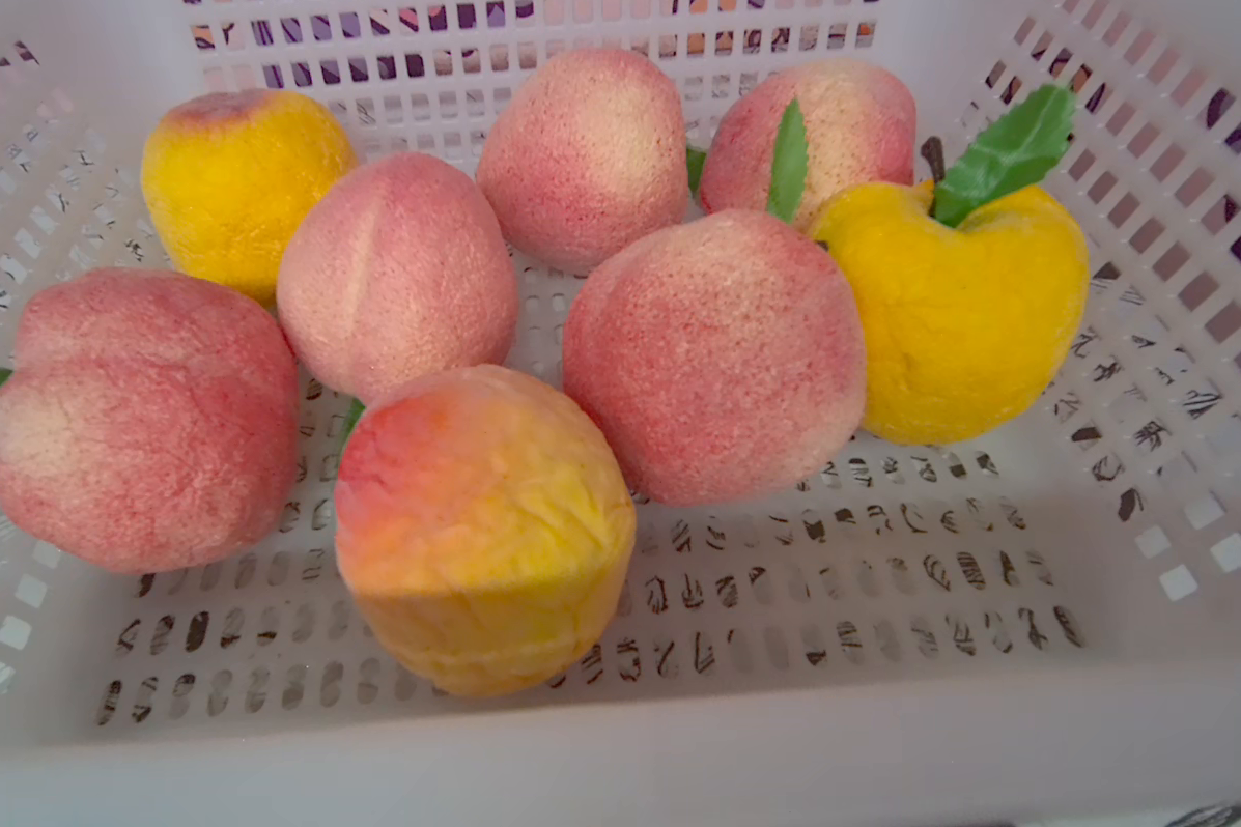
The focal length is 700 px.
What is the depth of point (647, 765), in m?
0.074
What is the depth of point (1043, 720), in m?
0.074
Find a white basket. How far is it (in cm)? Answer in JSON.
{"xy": [1120, 606], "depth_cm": 18.2}
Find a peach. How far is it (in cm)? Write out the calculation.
Position in the image: (711, 334)
Opposite edges: (641, 239), (801, 479)
Apparent size = sqrt((801 - 641)^2 + (479 - 239)^2) = 288 px
True size: about 6.4 cm
Distance from the camera = focal length * true size / apparent size = 700 * 6.4 / 288 = 15.6 cm
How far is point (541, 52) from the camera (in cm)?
25.1
